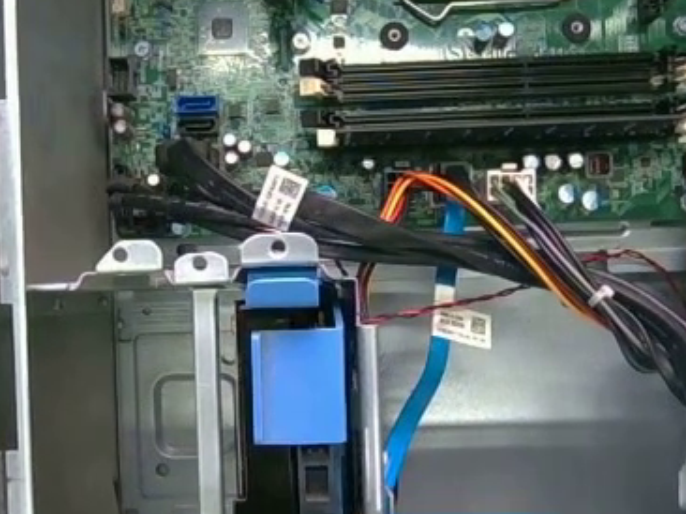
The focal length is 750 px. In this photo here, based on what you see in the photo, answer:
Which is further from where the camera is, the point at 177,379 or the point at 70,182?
the point at 177,379

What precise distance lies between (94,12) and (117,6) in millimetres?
17

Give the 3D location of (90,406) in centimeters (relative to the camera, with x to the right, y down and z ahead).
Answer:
(-9.6, 5.7, 27.4)

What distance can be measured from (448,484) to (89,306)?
0.17m

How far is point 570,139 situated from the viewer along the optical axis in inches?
12.13

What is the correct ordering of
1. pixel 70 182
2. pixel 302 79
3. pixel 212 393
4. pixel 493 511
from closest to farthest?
pixel 212 393
pixel 70 182
pixel 302 79
pixel 493 511

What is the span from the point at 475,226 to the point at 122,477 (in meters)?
0.18

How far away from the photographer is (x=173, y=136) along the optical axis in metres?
0.31

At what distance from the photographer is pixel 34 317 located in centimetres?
16.4

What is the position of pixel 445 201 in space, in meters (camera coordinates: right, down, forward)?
(0.039, -0.021, 0.296)

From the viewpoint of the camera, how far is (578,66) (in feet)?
1.02

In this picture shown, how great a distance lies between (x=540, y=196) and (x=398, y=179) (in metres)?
0.06

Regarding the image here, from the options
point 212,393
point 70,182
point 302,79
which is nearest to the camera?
point 212,393

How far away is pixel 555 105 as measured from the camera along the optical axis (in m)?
0.31

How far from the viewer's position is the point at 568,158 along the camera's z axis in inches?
12.13

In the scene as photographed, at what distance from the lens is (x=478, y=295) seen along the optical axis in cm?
28.4

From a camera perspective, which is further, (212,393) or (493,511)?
(493,511)

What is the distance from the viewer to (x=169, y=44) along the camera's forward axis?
312mm

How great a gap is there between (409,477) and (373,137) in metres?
0.15

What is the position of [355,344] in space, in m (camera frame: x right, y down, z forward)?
(0.003, 0.021, 0.180)

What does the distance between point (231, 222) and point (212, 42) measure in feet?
0.33

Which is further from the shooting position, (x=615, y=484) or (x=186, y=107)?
(x=615, y=484)

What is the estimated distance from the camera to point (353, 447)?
17.9 cm
